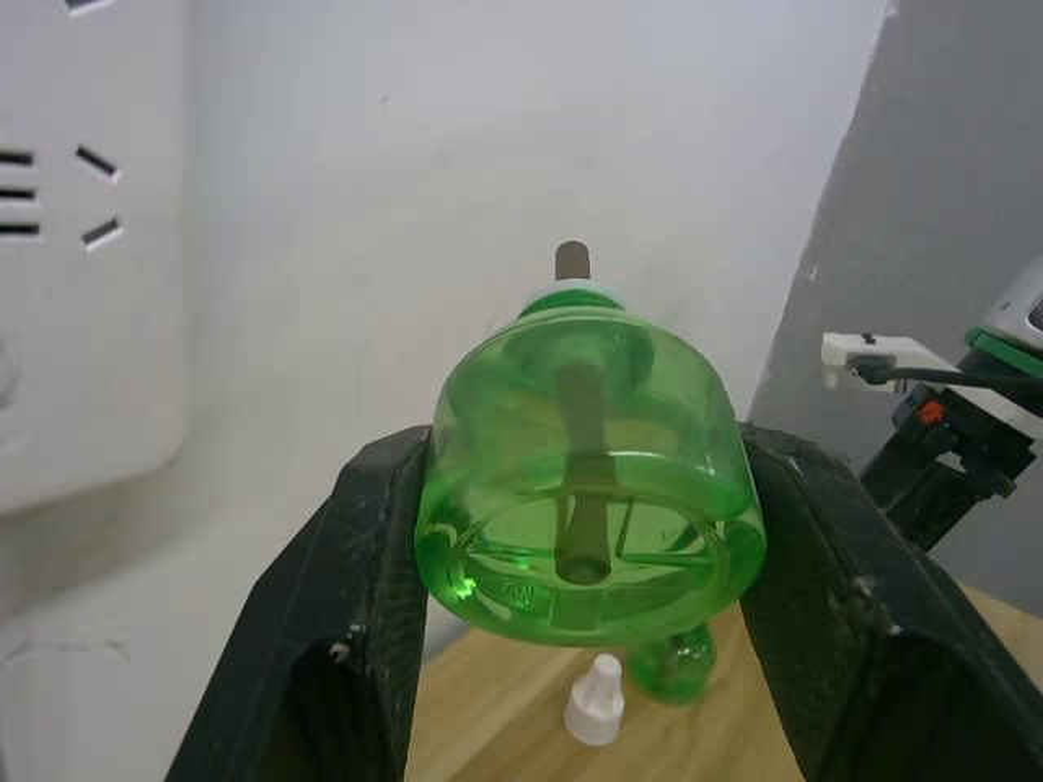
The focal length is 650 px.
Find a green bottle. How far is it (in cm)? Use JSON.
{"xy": [592, 512], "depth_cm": 7.4}
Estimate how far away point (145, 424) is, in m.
0.17
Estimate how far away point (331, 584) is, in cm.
6.2
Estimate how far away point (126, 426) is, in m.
0.16
